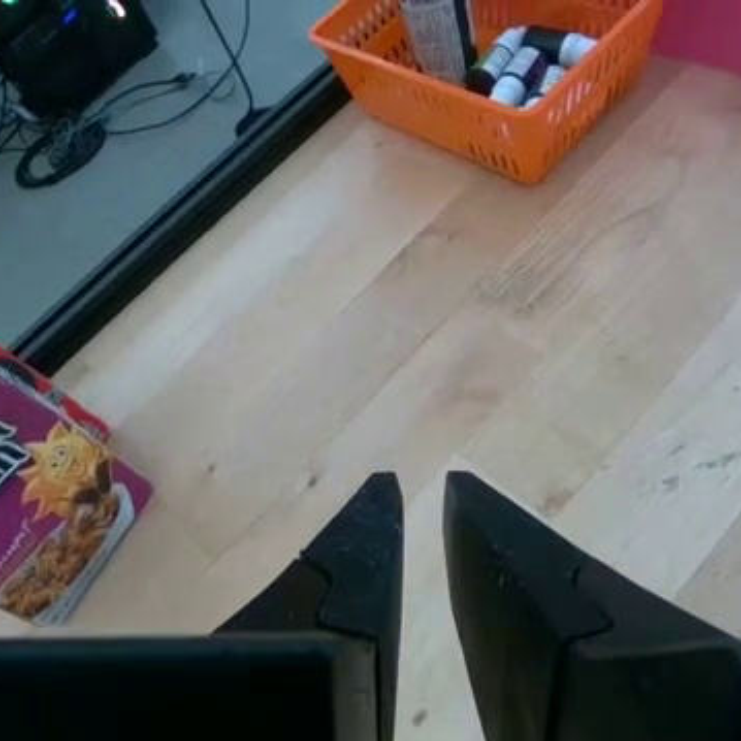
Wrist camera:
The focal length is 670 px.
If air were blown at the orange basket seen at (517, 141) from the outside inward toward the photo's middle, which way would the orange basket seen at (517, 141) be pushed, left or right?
left
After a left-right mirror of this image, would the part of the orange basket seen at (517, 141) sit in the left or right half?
left
